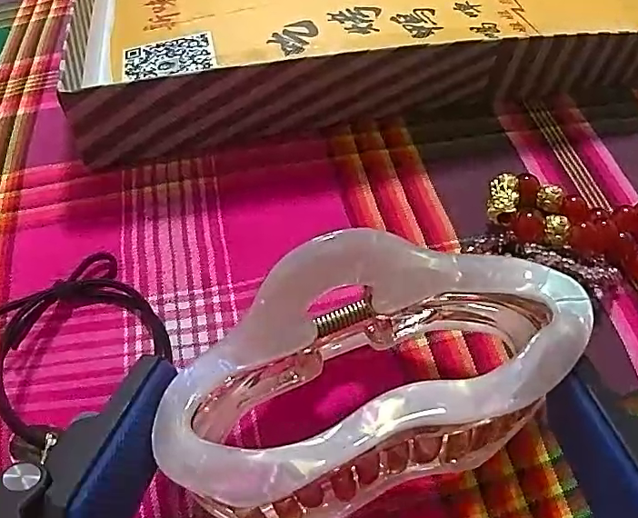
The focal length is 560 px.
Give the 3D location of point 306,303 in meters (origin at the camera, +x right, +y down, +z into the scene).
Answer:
(-0.002, 0.009, 0.109)

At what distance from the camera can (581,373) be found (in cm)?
9.6

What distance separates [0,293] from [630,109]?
252 mm

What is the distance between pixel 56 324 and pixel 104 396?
0.03 metres

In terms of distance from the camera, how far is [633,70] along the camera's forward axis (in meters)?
0.20

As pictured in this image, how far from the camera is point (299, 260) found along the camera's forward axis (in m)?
0.11

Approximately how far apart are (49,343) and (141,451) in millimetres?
69

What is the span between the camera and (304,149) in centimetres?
19.0

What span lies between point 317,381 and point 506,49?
12.8 cm

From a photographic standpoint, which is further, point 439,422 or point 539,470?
point 539,470

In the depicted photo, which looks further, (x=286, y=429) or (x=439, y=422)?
(x=286, y=429)

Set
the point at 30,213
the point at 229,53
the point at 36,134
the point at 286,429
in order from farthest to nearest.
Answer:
1. the point at 229,53
2. the point at 36,134
3. the point at 30,213
4. the point at 286,429

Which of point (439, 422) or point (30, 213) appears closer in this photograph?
point (439, 422)

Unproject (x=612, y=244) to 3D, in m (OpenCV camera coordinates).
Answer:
(0.091, -0.003, 0.158)

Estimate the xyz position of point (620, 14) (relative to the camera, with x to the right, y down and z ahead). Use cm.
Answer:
(16.2, -13.1, 24.9)

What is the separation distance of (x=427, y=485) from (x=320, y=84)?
12.3 cm

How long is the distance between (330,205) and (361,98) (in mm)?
40

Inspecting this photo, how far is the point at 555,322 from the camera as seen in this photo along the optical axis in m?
0.10

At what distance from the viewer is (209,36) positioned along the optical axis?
22.3cm

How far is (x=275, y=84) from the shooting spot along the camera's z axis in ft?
0.55

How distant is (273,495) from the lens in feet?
0.29

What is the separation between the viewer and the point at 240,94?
169mm

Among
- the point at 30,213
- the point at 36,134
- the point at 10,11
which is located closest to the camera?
the point at 30,213
